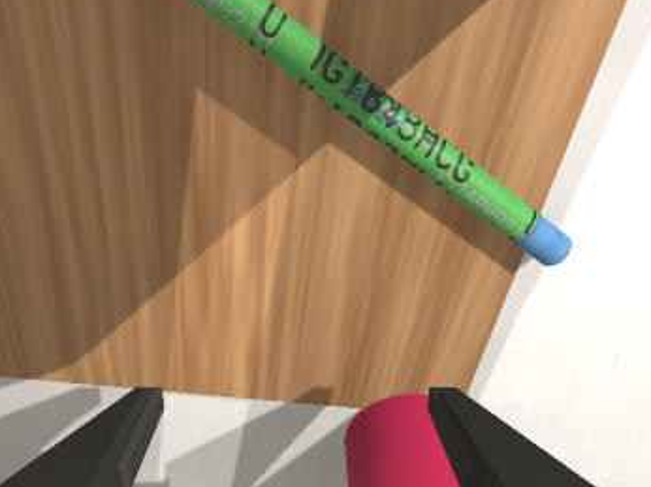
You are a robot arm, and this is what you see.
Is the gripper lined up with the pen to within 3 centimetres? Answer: No.
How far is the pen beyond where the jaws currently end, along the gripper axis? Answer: 1.0 centimetres more.
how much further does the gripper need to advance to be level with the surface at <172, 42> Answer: Still 1.8 centimetres.
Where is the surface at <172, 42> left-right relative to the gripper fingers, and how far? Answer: From here, 2.7 centimetres left.
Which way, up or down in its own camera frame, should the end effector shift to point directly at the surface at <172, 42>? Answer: The answer is up.
